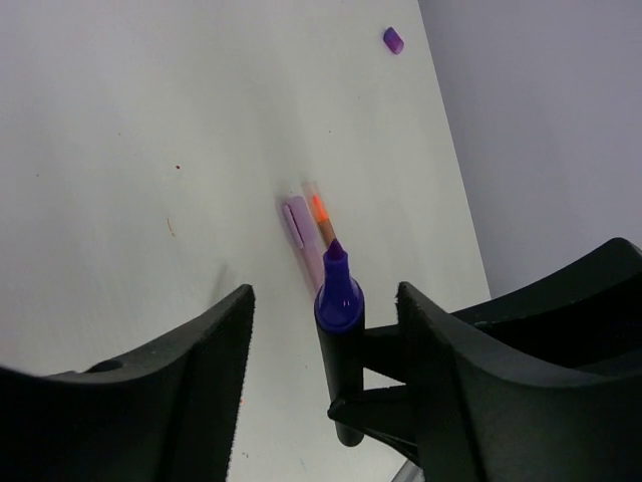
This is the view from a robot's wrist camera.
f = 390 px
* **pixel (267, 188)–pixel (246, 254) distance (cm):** 6.6
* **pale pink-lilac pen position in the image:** (299, 234)
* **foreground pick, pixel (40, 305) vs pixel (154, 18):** pixel (40, 305)
